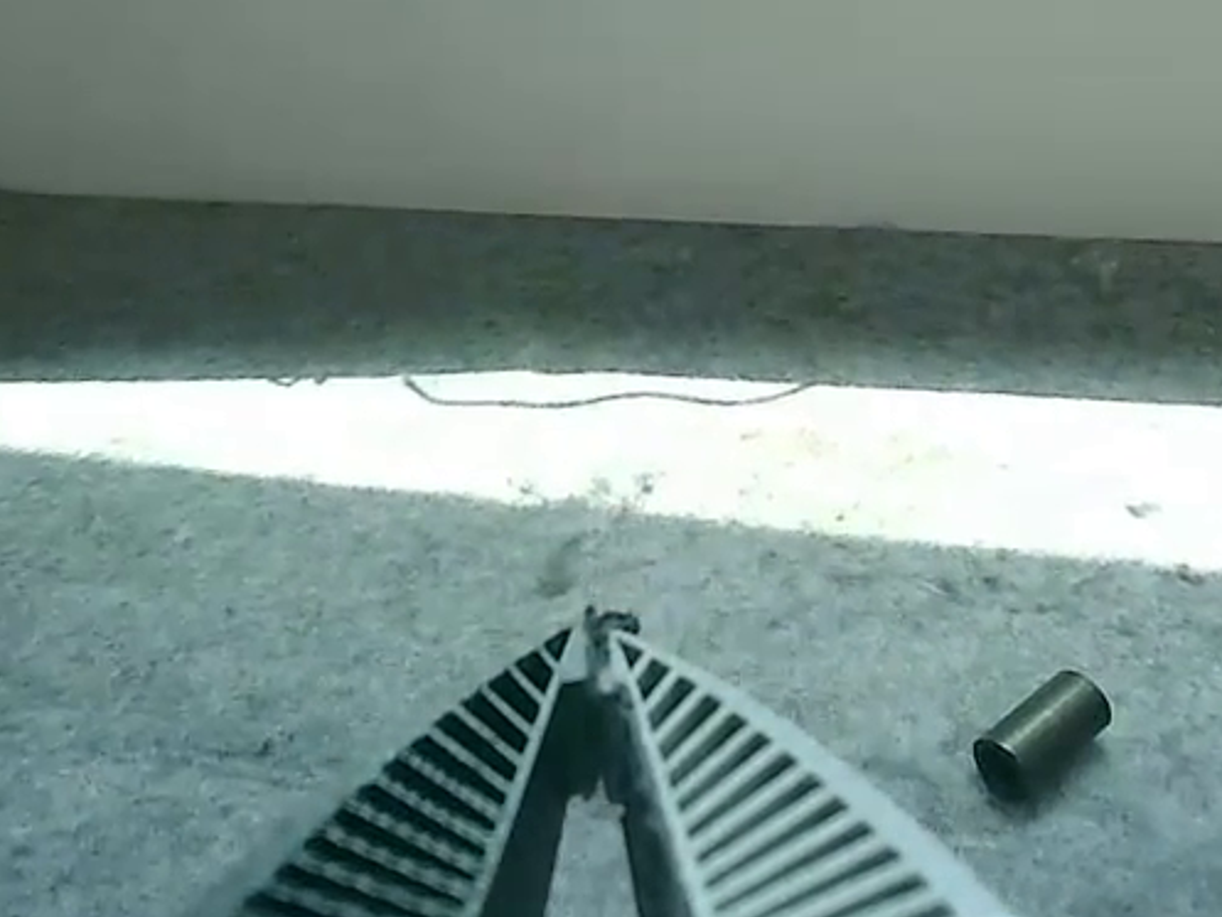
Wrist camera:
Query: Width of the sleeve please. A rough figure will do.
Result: Something like 0.02 m.
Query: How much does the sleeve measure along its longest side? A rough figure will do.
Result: Roughly 0.04 m at its longest.
